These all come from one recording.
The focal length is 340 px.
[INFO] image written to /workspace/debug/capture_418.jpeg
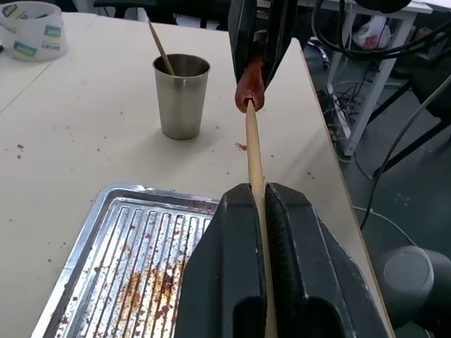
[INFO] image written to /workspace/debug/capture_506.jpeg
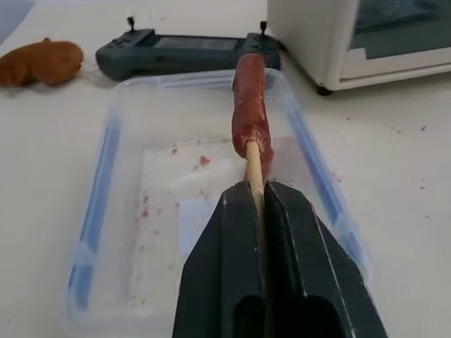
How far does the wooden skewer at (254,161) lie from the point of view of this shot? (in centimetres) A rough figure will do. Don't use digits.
eleven centimetres
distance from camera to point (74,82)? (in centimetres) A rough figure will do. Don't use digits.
forty-three centimetres
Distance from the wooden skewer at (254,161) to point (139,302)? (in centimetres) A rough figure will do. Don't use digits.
fifteen centimetres
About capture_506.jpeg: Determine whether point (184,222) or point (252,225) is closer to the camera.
point (252,225)
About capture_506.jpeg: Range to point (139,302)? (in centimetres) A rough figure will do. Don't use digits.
twenty-one centimetres
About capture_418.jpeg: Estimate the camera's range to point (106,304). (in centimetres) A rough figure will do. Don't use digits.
twenty-four centimetres
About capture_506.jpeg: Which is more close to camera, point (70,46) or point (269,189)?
point (269,189)
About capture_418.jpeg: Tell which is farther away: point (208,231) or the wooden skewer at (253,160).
the wooden skewer at (253,160)
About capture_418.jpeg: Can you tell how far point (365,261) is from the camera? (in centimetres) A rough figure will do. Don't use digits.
thirty centimetres
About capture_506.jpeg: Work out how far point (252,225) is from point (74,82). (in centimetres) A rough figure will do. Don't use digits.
forty-three centimetres
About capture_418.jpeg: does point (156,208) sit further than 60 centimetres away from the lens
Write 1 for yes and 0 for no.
0
